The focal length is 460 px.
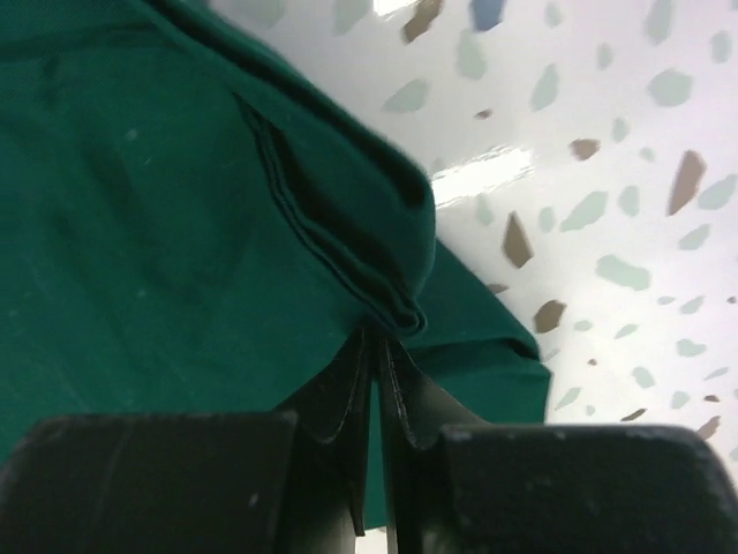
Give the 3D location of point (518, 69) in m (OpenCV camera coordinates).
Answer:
(0.050, -0.076, 0.161)

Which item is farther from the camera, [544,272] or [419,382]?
[544,272]

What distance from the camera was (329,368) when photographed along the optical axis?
4.18 inches

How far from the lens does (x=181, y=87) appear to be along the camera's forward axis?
5.94 inches

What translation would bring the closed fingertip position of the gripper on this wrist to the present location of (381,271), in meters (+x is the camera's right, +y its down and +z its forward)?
(0.002, -0.023, 0.022)

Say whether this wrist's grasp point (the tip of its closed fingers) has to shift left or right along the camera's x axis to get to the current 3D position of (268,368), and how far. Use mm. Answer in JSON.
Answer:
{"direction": "left", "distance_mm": 48}

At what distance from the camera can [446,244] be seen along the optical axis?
0.191 m

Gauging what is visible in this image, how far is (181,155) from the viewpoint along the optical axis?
161 mm

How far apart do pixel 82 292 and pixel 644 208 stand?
0.763 feet

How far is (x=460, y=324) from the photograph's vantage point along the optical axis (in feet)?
0.656

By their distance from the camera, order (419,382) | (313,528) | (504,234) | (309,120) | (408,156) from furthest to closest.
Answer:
1. (504,234)
2. (408,156)
3. (309,120)
4. (419,382)
5. (313,528)

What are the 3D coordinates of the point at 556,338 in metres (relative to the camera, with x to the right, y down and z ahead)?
(0.088, 0.027, 0.223)

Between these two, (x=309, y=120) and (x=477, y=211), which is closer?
(x=309, y=120)

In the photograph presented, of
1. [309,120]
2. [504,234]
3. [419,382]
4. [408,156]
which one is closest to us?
[419,382]

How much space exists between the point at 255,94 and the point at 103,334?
11.5 cm

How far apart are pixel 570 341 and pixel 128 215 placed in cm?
20.3

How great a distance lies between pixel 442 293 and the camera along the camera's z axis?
19.5 centimetres

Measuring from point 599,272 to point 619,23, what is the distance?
0.330ft

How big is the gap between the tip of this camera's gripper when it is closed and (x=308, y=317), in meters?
0.053

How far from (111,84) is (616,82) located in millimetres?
177

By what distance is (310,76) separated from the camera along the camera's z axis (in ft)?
0.506

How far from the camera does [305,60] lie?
0.498 feet

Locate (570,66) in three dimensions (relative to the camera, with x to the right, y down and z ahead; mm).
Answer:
(69, -78, 162)

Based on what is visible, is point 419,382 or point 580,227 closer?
point 419,382

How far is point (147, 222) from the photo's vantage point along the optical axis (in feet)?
0.552

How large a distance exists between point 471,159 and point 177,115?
0.107 metres

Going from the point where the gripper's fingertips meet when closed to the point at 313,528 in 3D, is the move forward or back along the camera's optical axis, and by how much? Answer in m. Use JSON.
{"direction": "back", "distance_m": 0.105}
